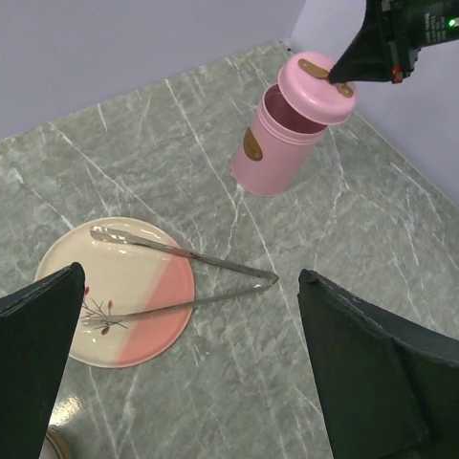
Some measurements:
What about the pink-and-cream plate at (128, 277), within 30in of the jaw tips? Yes
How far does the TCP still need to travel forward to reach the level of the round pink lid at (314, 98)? Approx. 13.3in
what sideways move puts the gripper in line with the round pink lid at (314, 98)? 5.3in right
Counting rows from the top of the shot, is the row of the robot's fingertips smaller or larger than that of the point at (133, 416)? Smaller
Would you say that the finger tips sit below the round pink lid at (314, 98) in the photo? Yes
